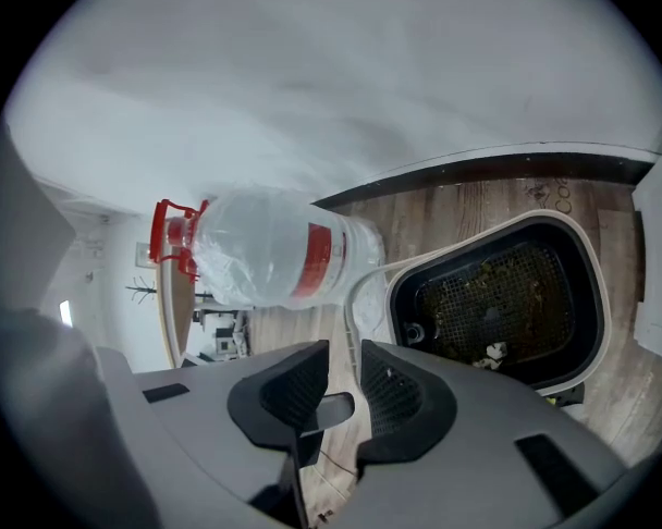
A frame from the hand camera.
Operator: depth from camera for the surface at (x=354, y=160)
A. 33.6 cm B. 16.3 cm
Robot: A
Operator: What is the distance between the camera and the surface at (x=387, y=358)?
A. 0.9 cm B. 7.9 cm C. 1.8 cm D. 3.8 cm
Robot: B
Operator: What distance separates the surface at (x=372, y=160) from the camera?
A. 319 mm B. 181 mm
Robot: A
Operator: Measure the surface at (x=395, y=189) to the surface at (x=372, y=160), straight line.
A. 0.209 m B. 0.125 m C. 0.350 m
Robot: B
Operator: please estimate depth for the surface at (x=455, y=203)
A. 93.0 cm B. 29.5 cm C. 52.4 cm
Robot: B
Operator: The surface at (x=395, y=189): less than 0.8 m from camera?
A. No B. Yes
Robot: B
